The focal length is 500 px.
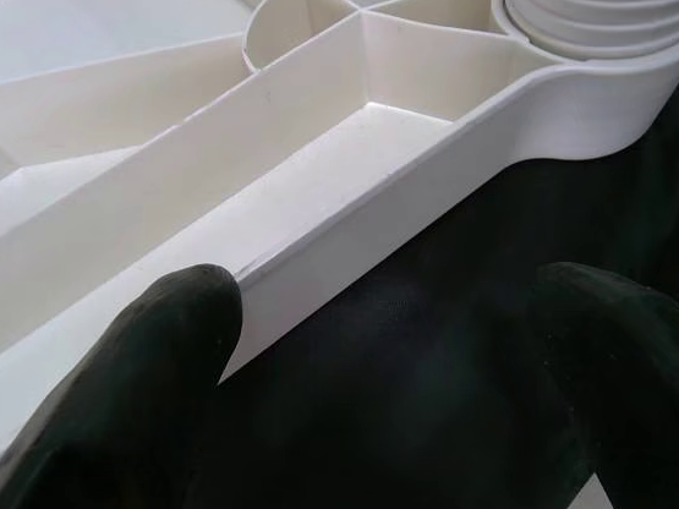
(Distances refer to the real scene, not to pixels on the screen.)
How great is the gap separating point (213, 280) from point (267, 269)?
14 mm

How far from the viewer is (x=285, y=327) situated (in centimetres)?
12.5

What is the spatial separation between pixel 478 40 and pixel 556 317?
0.099 metres

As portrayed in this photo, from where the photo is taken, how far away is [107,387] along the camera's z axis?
6.1 cm

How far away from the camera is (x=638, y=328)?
69mm

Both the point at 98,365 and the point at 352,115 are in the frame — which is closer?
the point at 98,365

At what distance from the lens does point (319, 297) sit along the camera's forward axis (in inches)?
4.87

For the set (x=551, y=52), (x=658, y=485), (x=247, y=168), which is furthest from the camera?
(x=247, y=168)

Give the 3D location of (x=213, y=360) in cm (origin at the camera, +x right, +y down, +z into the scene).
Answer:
(-2.2, 1.9, 8.8)

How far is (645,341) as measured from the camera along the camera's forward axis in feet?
0.221

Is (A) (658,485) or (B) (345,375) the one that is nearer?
(A) (658,485)

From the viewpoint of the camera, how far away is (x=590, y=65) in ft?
0.417

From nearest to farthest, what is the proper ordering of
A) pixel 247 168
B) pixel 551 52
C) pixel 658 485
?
1. pixel 658 485
2. pixel 551 52
3. pixel 247 168

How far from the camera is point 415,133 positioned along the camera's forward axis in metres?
0.178

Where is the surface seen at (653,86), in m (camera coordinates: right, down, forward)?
(0.084, -0.045, 0.132)

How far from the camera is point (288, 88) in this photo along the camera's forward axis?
16.3 cm

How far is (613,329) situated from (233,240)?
0.359 ft

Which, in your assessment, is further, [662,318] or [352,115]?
[352,115]

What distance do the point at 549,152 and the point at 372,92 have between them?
0.070 meters

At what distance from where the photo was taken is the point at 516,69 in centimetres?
13.8

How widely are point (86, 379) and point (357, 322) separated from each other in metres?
0.094

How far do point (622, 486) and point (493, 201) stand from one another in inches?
4.24

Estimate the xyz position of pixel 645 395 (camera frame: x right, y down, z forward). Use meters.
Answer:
(0.041, 0.019, 0.066)
